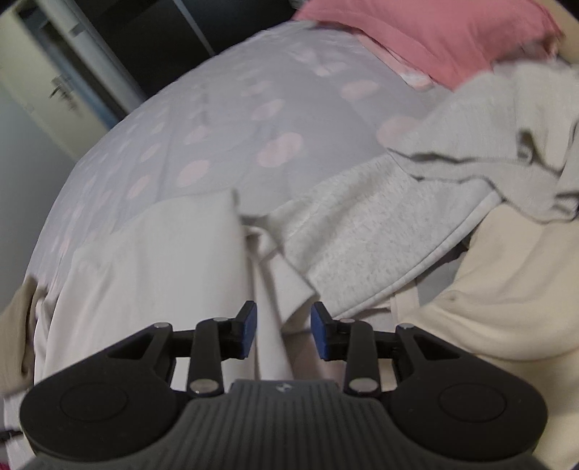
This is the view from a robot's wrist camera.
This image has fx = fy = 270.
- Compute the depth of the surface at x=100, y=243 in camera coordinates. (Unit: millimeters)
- The camera is 471 mm from the surface at x=100, y=243.
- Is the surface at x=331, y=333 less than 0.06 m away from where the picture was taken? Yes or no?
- no
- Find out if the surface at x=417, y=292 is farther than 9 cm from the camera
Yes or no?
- yes
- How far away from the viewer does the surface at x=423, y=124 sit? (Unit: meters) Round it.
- 0.27 m.
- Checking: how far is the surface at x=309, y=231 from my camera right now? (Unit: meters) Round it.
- About 0.27 m from the camera.
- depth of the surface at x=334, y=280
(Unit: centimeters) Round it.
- I'd say 23 cm.
